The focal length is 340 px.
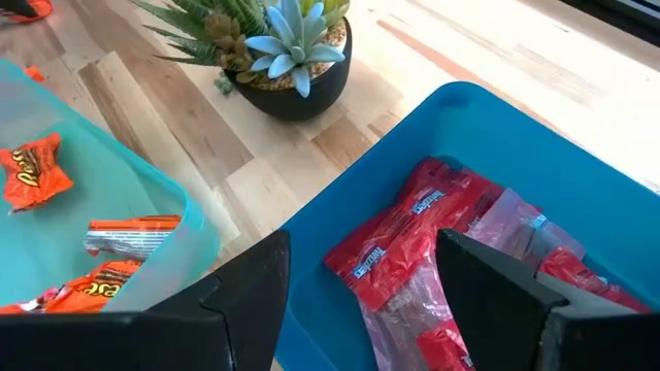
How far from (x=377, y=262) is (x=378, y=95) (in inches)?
6.04

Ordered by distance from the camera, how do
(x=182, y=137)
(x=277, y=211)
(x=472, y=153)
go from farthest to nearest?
(x=182, y=137) → (x=277, y=211) → (x=472, y=153)

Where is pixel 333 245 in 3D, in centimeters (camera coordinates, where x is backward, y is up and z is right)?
(-23.0, -4.1, -0.2)

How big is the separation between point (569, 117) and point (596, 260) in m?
0.12

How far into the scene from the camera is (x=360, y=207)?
0.22 m

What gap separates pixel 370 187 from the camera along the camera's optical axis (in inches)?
8.52

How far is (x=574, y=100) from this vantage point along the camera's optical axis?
268 millimetres

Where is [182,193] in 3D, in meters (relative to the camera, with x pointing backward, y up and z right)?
(-0.264, -0.006, -0.123)

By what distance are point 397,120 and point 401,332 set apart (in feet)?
0.54

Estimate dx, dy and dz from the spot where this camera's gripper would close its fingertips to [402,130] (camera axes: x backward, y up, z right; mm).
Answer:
(-92, 52, 29)

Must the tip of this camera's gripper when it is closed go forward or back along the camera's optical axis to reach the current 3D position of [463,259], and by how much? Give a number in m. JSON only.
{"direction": "back", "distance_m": 0.022}

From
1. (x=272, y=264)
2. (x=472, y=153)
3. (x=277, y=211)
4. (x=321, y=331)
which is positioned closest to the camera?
(x=272, y=264)

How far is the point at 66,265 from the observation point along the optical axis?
255 mm

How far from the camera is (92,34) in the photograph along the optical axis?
0.38 m

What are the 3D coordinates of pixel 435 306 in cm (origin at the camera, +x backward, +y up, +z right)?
(-19.8, -7.2, 5.9)

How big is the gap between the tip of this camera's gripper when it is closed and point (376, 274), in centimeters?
10.7

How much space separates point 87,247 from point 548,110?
1.216 ft

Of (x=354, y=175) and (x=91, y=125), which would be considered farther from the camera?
(x=91, y=125)

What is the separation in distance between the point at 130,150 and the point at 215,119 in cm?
7.7

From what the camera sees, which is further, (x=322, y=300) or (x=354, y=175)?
(x=322, y=300)

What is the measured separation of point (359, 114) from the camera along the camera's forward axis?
28.8 cm

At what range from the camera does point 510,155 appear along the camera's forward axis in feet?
0.68

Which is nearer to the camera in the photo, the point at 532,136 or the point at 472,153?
the point at 532,136

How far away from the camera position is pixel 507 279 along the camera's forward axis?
0.07 m

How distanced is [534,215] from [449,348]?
10.2 centimetres

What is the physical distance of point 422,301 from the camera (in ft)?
0.65

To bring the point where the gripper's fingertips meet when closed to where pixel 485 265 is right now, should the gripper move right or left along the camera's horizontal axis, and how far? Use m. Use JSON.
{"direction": "right", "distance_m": 0.024}
